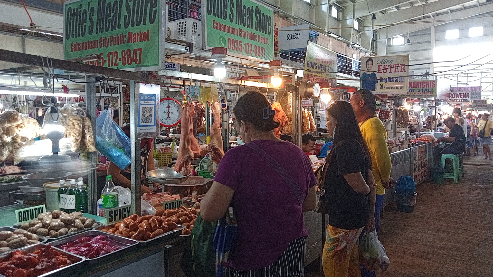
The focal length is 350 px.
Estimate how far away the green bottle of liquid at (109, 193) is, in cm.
287.9
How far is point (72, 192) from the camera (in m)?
3.01
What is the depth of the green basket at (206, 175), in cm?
507.0
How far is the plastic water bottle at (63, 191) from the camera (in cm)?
303.3
